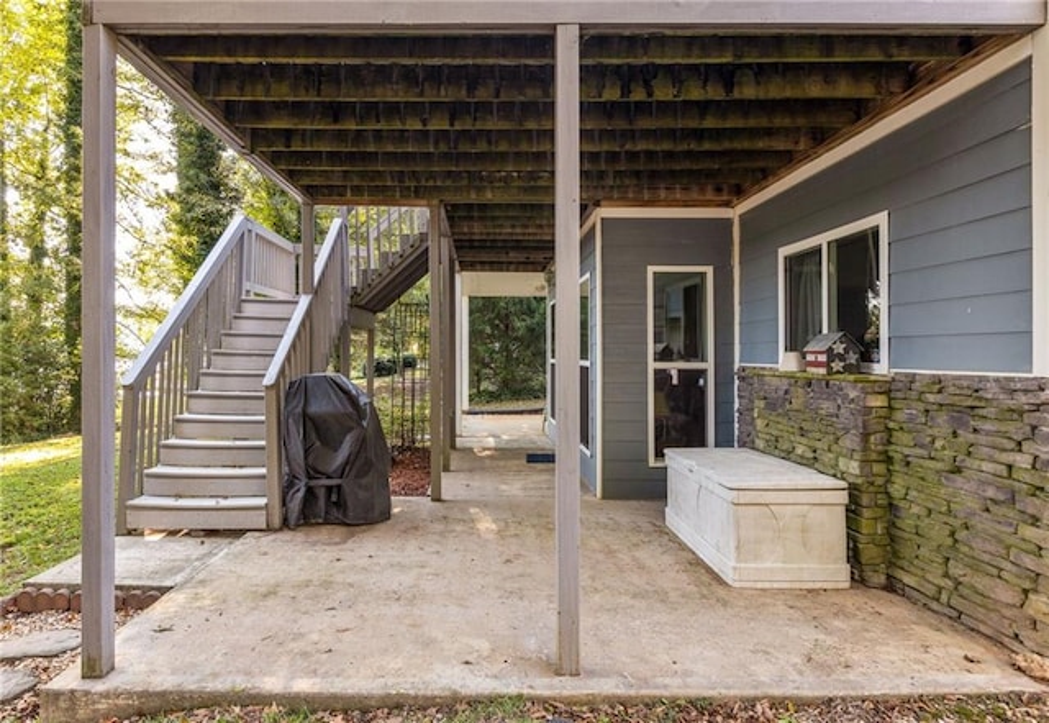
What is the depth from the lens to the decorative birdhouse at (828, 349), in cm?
351.0
